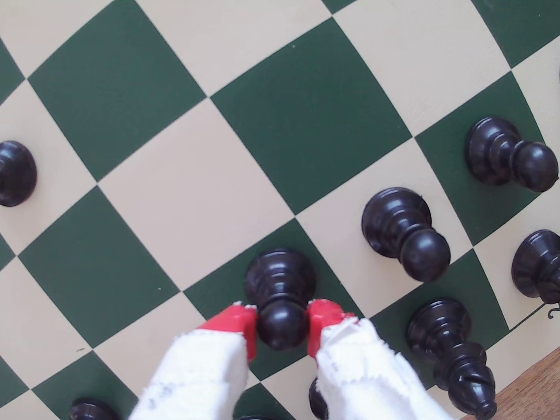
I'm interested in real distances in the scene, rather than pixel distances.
Now find how far pixel [123, 216] is from pixel [198, 262].
Answer:
approx. 0.024 metres
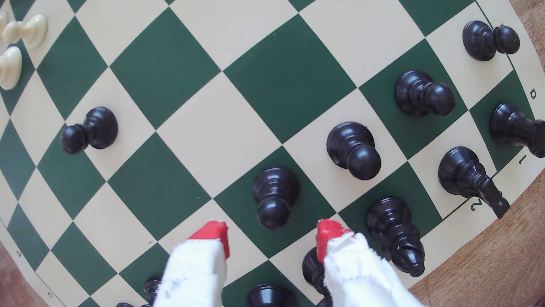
Now find how far pixel [150, 128] is from pixel [151, 30].
Answer:
approx. 0.041 metres
